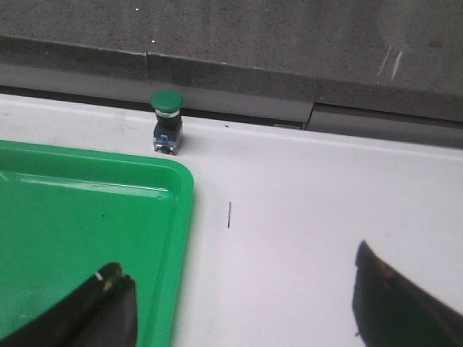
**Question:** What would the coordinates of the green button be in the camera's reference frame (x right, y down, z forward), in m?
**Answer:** [-0.080, -0.095, 0.466]

